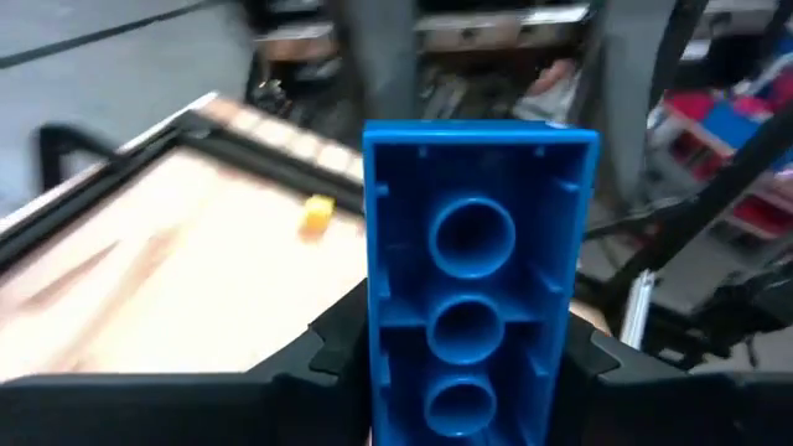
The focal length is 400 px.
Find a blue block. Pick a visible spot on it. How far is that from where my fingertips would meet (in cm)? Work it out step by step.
Where the fingertips would meet: pixel (437, 297), depth ≈ 11.0 cm
Blue block: pixel (477, 190), depth ≈ 7.0 cm
Ahead = object depth - fingertip depth = 7.0 - 11.0 = -4.0 cm
Right of the fingertips ≈ 0.3 cm
Down from the fingertips ≈ -2.5 cm
Straight-line distance = sqrt(ahead^2 + right^2 + down^2) = sqrt((-4.0)^2 + 0.3^2 + (-2.5)^2) = 4.7 cm
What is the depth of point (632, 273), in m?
0.648
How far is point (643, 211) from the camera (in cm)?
58.5
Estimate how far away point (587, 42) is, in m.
0.132
